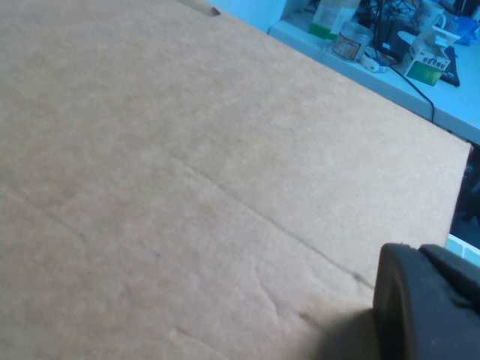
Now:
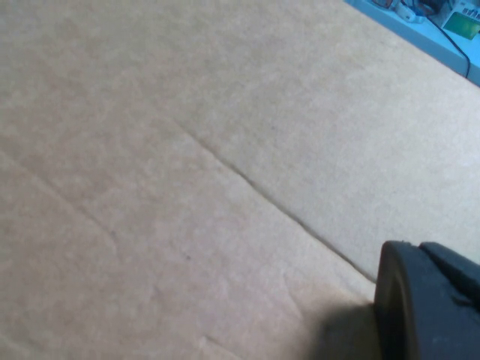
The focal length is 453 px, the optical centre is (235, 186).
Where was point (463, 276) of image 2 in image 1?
on the gripper
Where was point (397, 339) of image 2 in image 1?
on the gripper
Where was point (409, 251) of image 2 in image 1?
on the gripper
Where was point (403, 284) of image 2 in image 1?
on the gripper
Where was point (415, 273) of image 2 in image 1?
on the gripper
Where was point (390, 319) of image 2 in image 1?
on the gripper
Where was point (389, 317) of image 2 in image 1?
on the gripper
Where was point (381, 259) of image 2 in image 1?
on the gripper
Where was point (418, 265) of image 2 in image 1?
on the gripper
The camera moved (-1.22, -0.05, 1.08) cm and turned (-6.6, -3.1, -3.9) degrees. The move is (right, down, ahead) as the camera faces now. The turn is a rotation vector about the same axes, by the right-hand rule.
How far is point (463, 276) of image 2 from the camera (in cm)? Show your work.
Same point in image 1: it moves with the camera, so can't triangulate
Depth by eye ~ 9.7 cm
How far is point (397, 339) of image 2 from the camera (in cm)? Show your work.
Same point in image 1: it moves with the camera, so can't triangulate
Depth by eye ~ 9.8 cm
